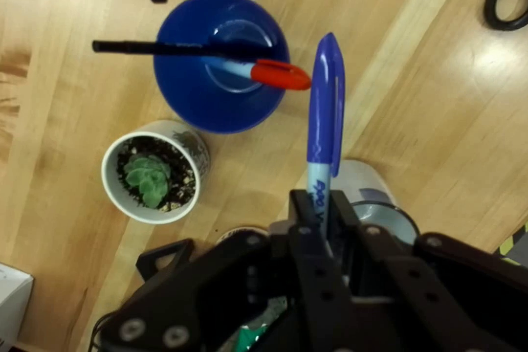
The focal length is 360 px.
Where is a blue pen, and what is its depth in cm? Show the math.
Pixel: (327, 83)
Opposite edges: (308, 135), (342, 137)
Apparent size = √((342 - 308)² + (137 - 135)²) = 34 px
Real size ≈ 1.4 cm
Distance from the camera = focal length × real size / apparent size = 360 × 1.4 / 34 = 14.8 cm
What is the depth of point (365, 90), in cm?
30.5
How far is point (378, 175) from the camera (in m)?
0.297
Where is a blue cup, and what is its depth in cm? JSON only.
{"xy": [223, 103], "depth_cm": 24.8}
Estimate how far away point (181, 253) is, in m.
0.348
